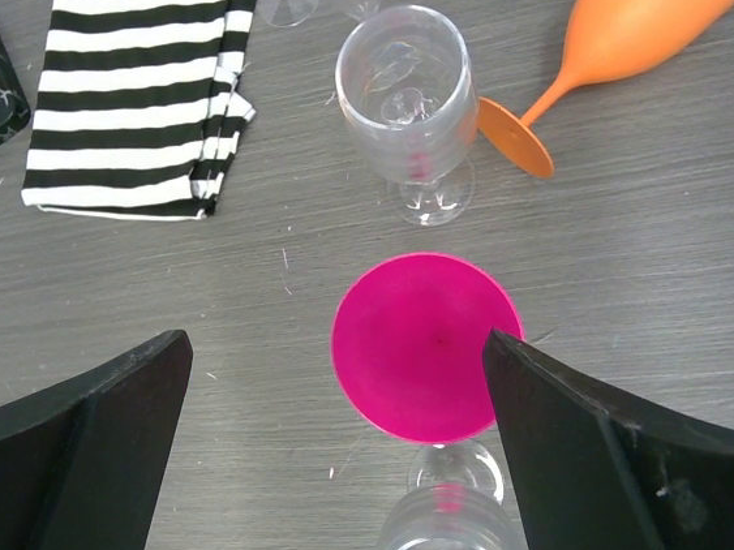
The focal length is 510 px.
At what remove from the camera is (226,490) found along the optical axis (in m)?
0.401

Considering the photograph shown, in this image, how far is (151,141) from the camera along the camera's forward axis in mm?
441

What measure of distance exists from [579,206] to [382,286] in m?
0.207

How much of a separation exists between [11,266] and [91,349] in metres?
0.123

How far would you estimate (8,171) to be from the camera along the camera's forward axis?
478 millimetres

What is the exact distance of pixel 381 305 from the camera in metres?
0.242

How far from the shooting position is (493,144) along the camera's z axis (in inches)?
15.27

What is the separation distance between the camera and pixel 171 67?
44.4cm

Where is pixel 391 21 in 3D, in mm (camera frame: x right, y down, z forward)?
(11, -114, 232)

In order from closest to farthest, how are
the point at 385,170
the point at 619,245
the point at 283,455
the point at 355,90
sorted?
the point at 355,90
the point at 385,170
the point at 619,245
the point at 283,455

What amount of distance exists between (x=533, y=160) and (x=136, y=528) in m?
0.324

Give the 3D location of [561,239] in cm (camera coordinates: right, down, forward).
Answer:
(13.9, -2.6, 37.4)

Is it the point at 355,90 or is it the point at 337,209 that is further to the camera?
the point at 337,209

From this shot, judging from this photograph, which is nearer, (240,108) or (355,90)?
(355,90)

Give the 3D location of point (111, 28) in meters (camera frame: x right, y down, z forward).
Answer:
(-0.238, -0.231, 0.464)

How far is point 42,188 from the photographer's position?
452 millimetres

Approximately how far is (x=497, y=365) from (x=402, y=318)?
0.353 ft

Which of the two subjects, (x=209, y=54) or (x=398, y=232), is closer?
(x=398, y=232)

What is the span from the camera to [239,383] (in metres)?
0.409

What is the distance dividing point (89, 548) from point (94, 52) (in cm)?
50.0

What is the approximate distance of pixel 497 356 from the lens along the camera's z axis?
0.139 m

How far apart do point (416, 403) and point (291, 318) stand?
0.624 feet

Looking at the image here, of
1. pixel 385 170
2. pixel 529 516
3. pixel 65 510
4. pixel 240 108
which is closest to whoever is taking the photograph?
pixel 65 510
